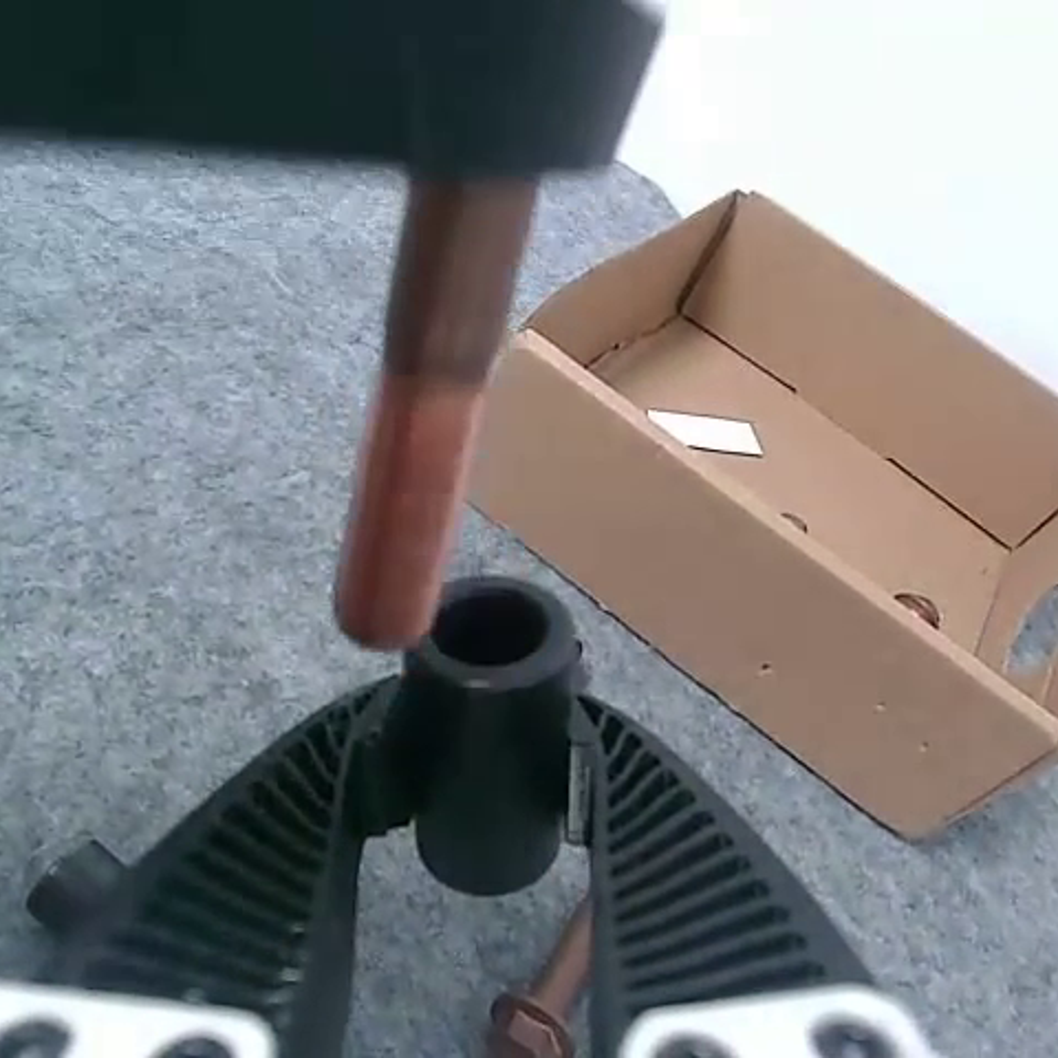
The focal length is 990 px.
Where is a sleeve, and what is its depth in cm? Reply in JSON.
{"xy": [486, 706], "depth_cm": 10.5}
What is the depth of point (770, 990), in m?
0.08
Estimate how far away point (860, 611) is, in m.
0.27
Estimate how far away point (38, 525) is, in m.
0.27
